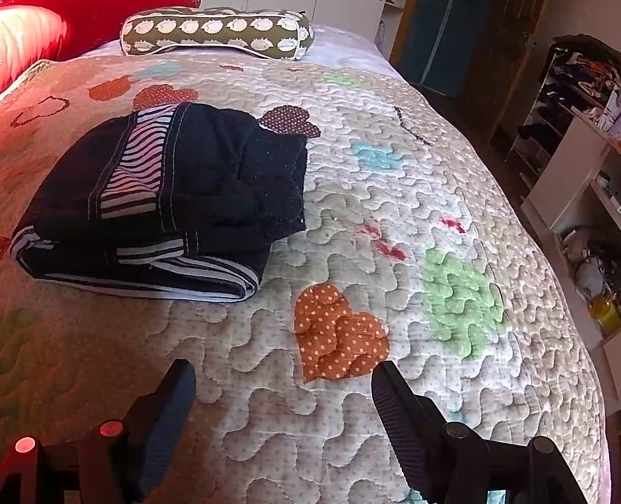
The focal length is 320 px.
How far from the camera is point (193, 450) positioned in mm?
116

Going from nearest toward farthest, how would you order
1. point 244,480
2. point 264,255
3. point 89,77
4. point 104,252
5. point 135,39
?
point 244,480 → point 104,252 → point 264,255 → point 89,77 → point 135,39

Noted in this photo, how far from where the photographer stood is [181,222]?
145 millimetres

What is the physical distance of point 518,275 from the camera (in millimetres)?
251

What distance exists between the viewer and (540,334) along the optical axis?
0.210 metres

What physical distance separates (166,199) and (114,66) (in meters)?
0.529

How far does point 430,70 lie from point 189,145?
10.827ft

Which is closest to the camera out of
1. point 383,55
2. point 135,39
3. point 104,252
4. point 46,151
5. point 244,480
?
point 244,480

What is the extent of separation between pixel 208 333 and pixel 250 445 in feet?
0.207

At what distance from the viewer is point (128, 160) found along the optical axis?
172 millimetres

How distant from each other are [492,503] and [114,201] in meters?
0.265

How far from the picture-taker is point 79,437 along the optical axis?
0.103 meters

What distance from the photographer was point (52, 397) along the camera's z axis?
0.110 m

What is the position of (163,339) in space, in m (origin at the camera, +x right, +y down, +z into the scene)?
(-0.077, 0.045, 0.152)

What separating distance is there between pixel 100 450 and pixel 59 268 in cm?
13.7

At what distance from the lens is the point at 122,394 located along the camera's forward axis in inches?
4.92

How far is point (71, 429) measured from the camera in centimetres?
10.4

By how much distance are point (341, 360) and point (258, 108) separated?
1.027 feet

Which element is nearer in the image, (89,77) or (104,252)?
(104,252)

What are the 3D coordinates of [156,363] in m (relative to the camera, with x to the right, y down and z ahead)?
(-0.078, 0.056, 0.142)

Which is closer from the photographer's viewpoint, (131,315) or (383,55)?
(131,315)

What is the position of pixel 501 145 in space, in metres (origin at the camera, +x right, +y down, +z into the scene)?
(1.457, -0.833, 2.035)

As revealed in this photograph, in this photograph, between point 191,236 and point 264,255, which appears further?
point 264,255
